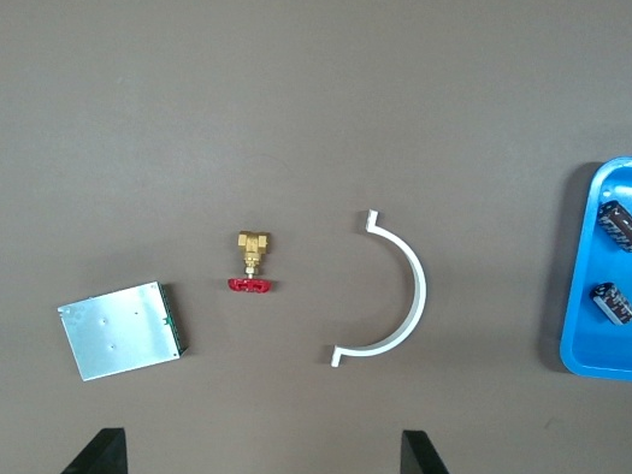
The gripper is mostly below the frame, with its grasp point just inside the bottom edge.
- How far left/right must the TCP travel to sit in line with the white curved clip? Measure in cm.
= right by 13.8
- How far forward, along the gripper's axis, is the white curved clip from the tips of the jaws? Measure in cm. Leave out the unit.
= 40.4
